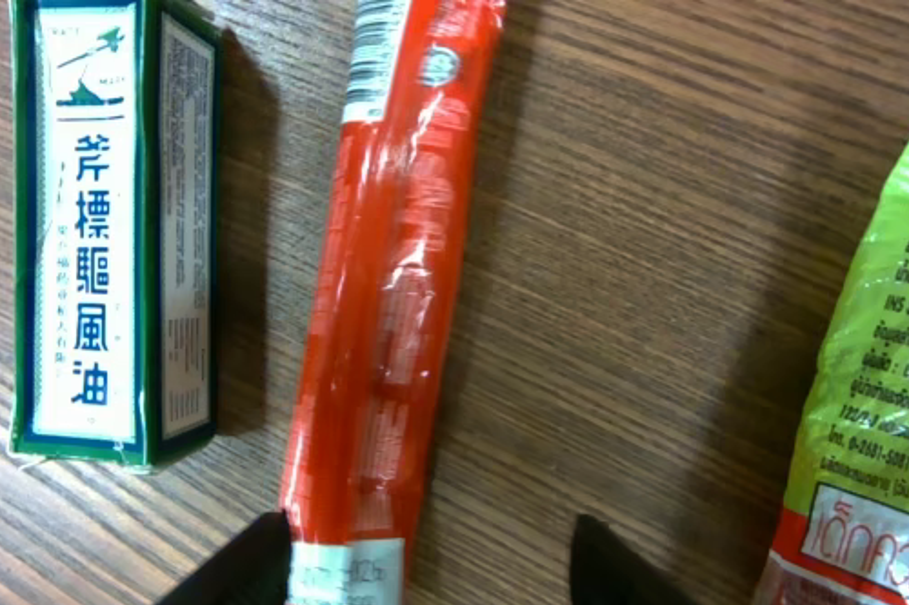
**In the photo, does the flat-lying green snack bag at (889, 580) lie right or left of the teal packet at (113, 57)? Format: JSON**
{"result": "right"}

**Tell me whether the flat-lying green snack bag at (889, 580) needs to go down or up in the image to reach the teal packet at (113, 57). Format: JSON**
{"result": "up"}

